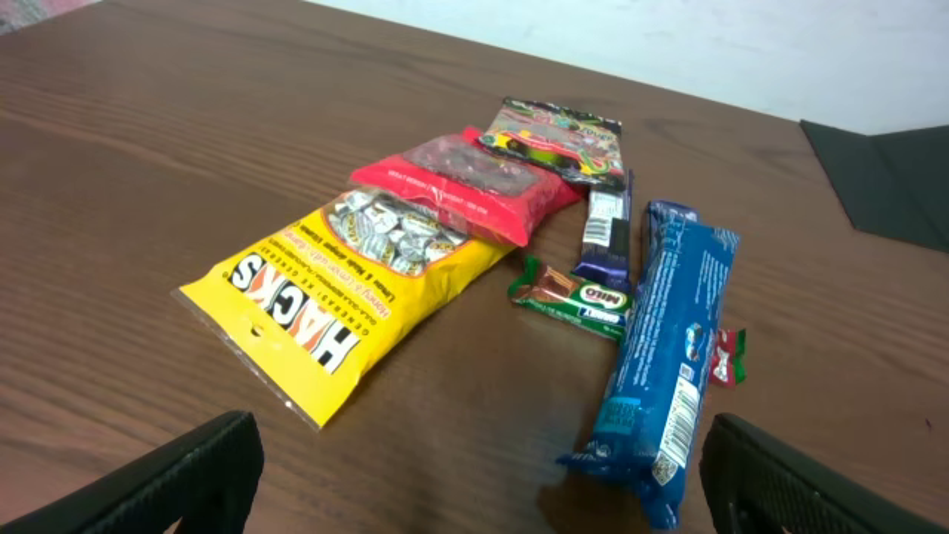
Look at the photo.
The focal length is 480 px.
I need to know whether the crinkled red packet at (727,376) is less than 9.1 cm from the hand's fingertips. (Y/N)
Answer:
N
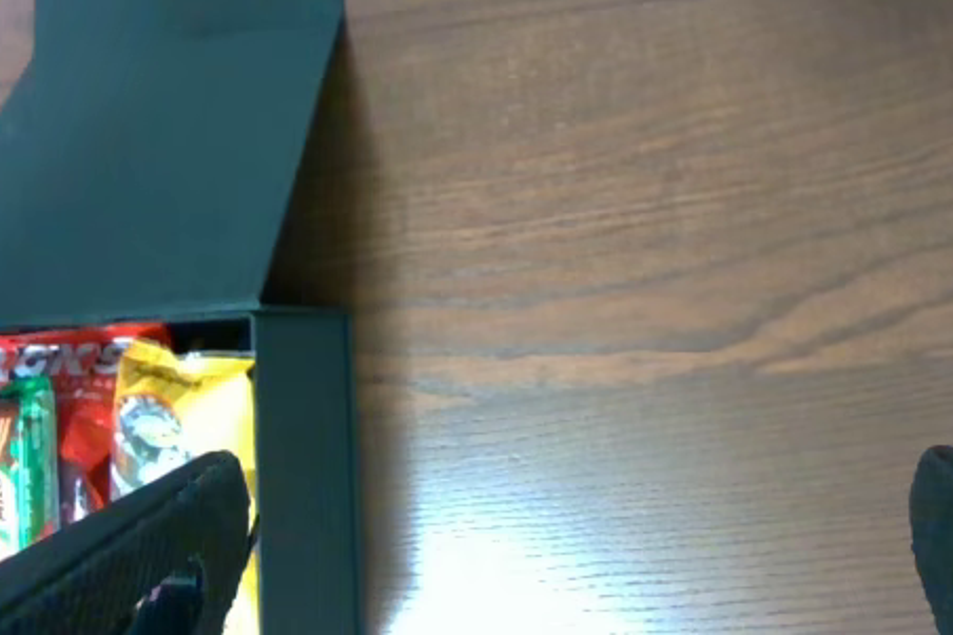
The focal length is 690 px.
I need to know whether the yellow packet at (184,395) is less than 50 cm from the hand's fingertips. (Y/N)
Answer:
Y
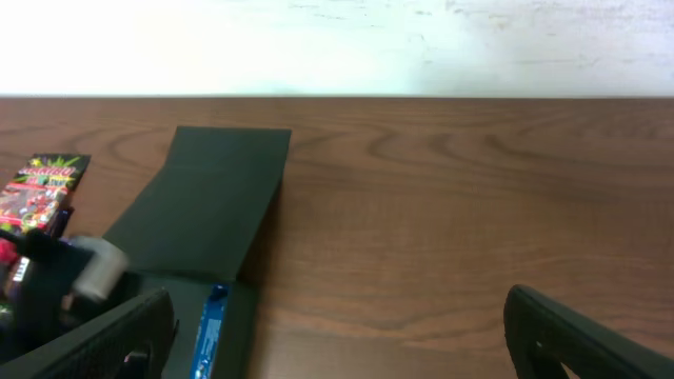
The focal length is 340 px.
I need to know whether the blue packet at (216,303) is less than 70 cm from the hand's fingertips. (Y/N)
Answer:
Y
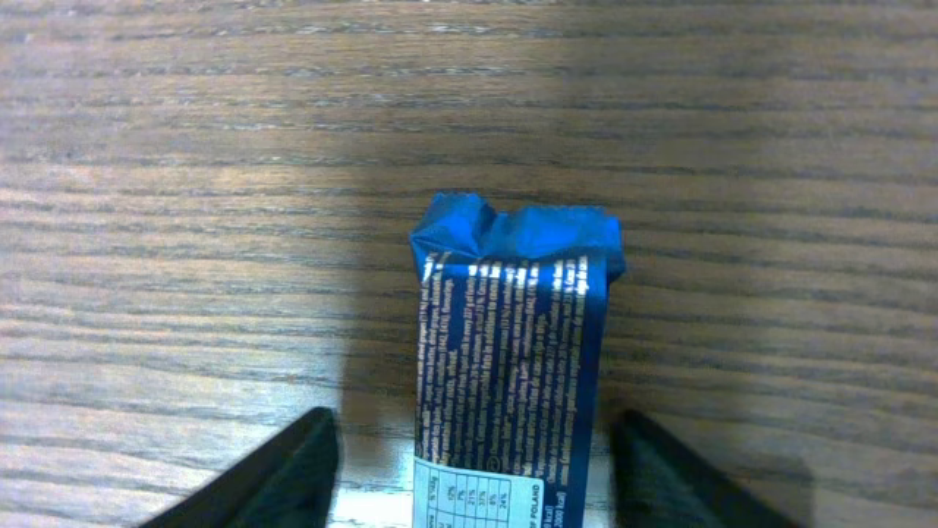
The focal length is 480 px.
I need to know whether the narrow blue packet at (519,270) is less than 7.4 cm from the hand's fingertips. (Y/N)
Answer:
Y
